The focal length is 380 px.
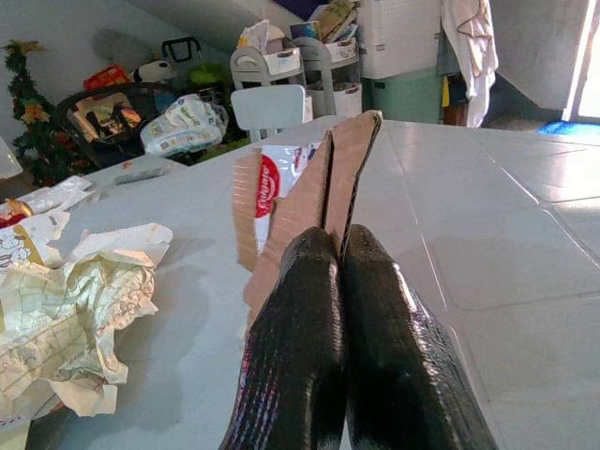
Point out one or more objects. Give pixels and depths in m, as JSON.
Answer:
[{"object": "folded box", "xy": [308, 192], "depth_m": 0.132}]

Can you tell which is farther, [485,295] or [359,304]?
[485,295]

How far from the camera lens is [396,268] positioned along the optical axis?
77 millimetres

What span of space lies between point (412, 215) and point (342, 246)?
0.909 feet

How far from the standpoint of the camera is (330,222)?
10.7 centimetres

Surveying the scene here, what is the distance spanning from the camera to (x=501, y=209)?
34.0cm

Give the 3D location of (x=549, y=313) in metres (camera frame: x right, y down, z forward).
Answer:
(0.148, 0.055, 0.225)

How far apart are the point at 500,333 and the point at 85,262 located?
26.8 cm

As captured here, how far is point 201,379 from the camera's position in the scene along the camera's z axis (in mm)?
218

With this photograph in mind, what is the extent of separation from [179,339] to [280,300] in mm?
206

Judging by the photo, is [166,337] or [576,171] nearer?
[166,337]

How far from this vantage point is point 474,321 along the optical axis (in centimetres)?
22.7

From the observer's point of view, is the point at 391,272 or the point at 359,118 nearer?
the point at 391,272

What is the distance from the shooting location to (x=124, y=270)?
270 mm

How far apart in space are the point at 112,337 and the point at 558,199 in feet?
1.223

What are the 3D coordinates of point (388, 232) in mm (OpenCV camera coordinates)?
(76, 10, 329)

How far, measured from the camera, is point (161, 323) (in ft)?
0.855

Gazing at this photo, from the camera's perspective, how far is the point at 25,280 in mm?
264
